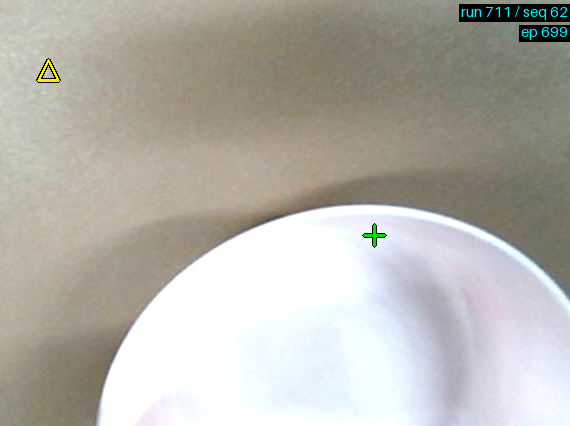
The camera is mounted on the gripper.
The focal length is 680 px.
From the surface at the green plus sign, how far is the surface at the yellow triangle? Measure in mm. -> Estimated: 97 mm.
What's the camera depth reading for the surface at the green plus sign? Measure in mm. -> 185 mm.
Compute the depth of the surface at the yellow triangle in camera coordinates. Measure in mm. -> The camera is 175 mm from the surface at the yellow triangle.
